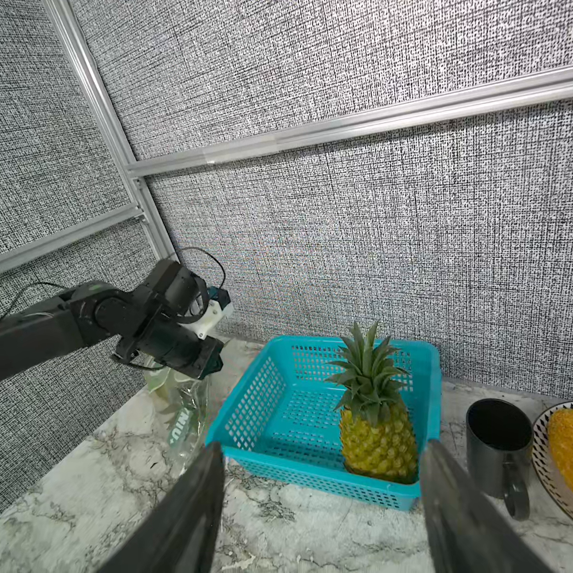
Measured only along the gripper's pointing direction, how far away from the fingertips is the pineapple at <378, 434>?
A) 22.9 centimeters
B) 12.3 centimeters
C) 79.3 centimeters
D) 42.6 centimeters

A)

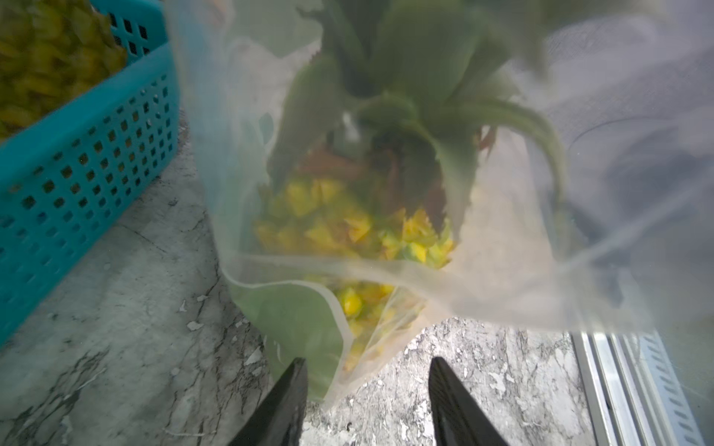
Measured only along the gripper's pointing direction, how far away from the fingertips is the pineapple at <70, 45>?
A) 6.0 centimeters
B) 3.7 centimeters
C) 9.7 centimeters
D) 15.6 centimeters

C)

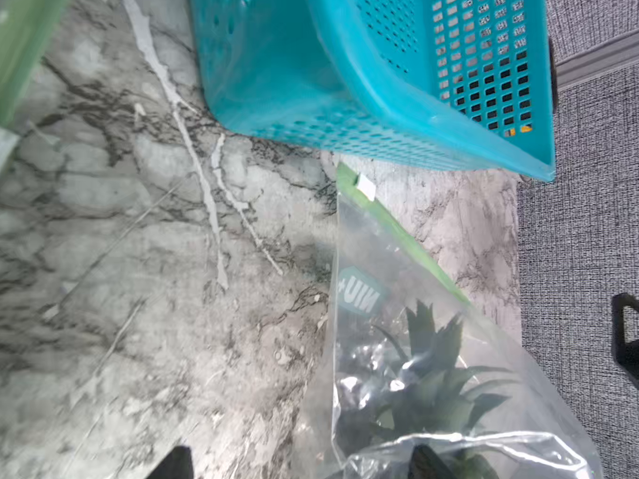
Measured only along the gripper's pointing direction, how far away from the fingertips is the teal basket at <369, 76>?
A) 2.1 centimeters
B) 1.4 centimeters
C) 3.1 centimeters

C)

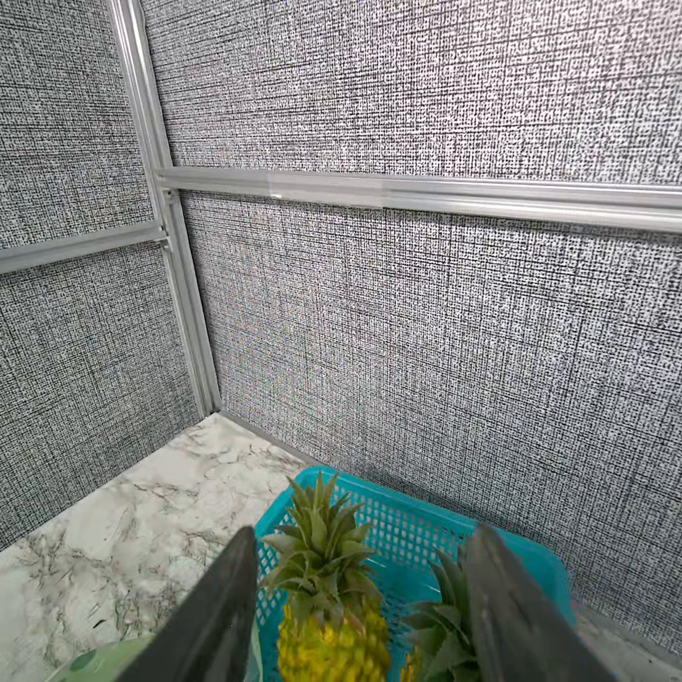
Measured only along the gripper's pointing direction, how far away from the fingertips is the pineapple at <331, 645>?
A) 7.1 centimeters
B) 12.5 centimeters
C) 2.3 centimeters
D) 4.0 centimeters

B)

